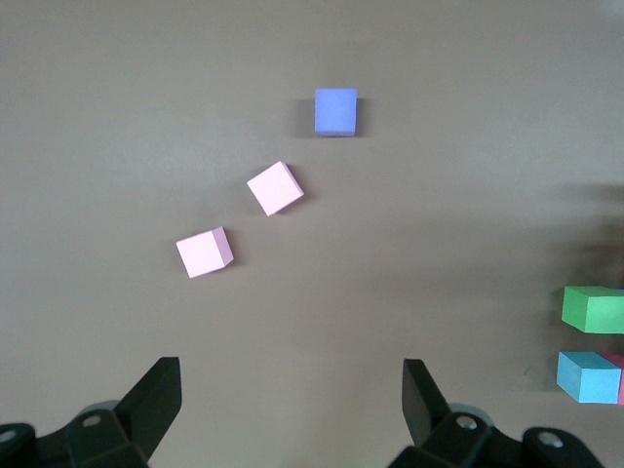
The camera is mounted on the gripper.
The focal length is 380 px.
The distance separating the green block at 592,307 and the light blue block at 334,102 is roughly 498 mm.
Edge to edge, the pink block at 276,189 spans 62 mm.
